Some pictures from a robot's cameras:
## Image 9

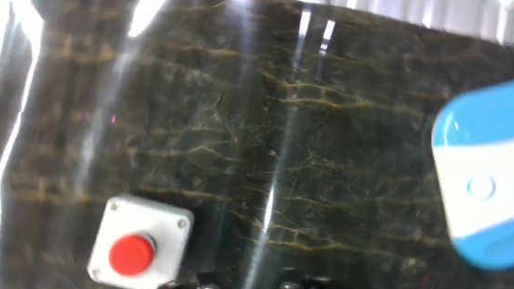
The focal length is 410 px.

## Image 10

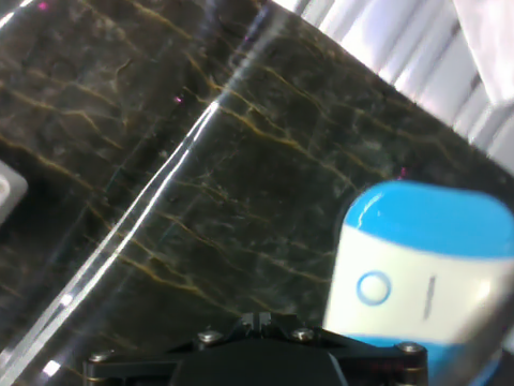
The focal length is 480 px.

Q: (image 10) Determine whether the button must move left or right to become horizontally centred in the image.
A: Left
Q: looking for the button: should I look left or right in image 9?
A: Left
